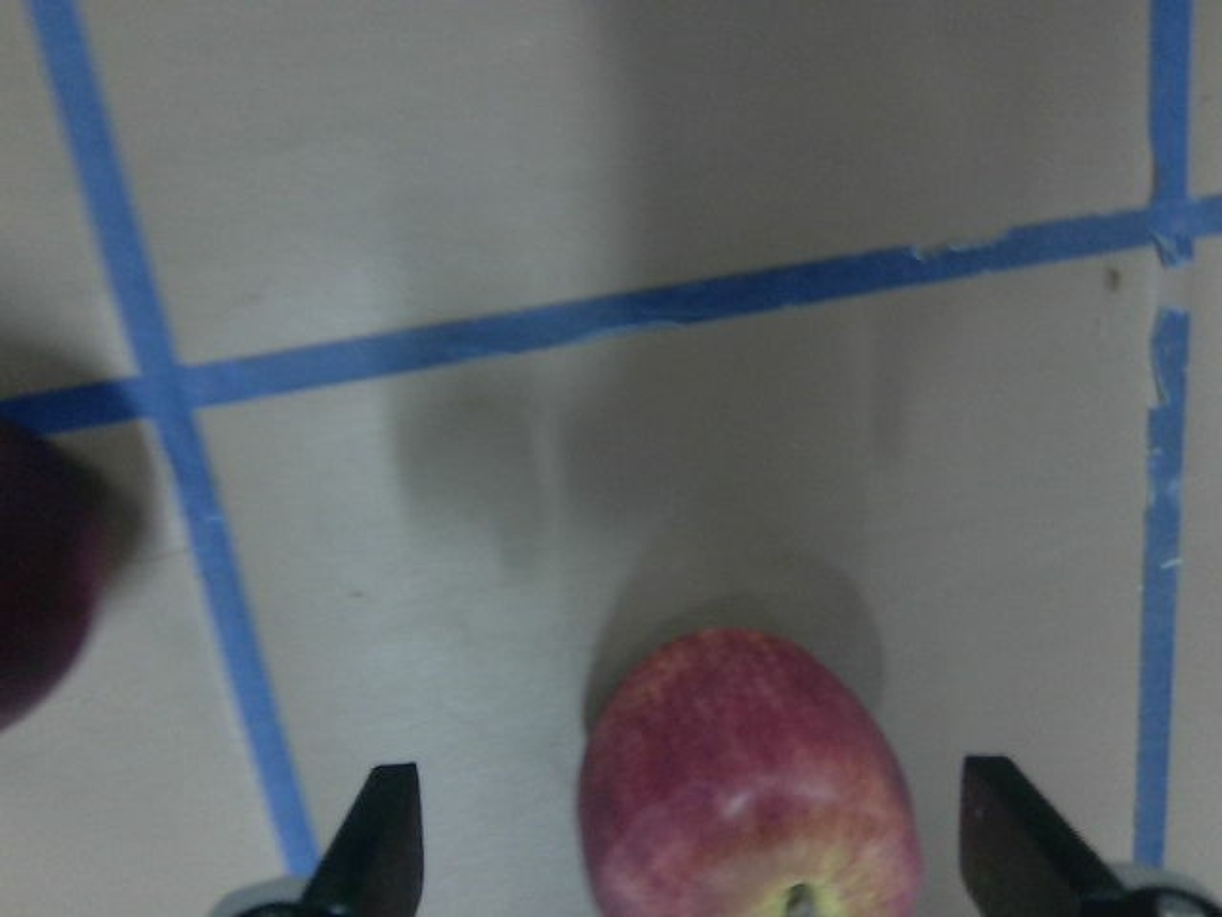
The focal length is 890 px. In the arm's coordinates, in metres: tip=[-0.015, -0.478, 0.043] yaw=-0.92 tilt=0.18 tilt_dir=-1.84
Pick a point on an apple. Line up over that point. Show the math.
Apple: pixel (745, 793)
Spot straight below the gripper: (657, 691)
Offset right in the image ≈ 0.013 m
Offset up in the image ≈ -0.010 m
Image right, in the arm's axes = (cos(yaw), sin(yaw)) = (cos(-0.92), sin(-0.92)) = (0.606, -0.796)
Image up, in the arm's axes = (-sin(yaw), cos(yaw)) = (0.796, 0.606)
Move = offset right * image right + offset up * image up = 0.013 * (0.606, -0.796) + (-0.010) * (0.796, 0.606) = (0.000, -0.016) m
Goal = tip + move = (-0.015, -0.478) + (0.000, -0.016) = (-0.015, -0.494) m
Length of the move = sqrt(0.000^2 + (-0.016)^2) = 0.016 m
Lined up to begin with (within 0.02 m)? 0.016 < 0.02, so yes
